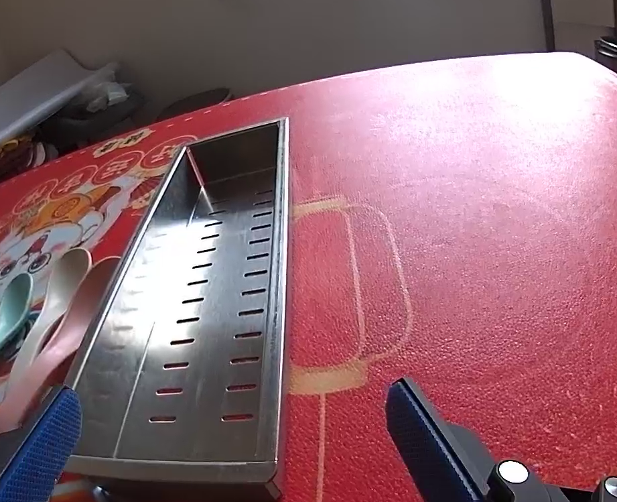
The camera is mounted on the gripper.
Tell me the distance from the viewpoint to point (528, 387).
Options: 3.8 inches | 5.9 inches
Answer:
5.9 inches
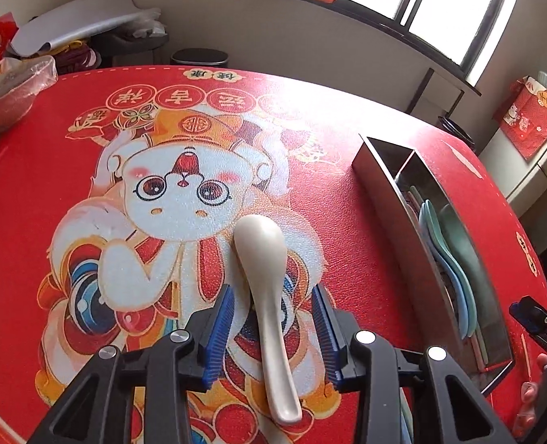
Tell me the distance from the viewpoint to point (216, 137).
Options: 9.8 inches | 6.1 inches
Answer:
9.8 inches
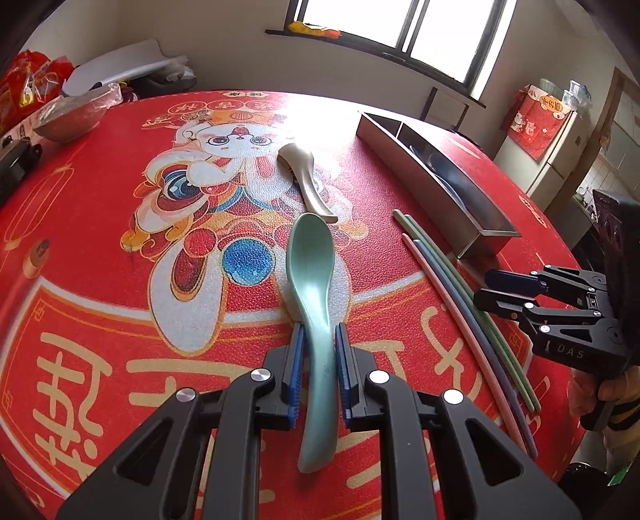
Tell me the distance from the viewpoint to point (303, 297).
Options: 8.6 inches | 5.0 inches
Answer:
5.0 inches
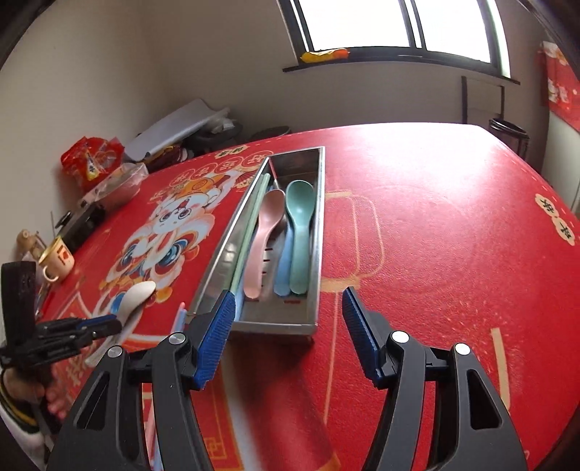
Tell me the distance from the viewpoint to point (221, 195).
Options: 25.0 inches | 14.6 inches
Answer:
14.6 inches
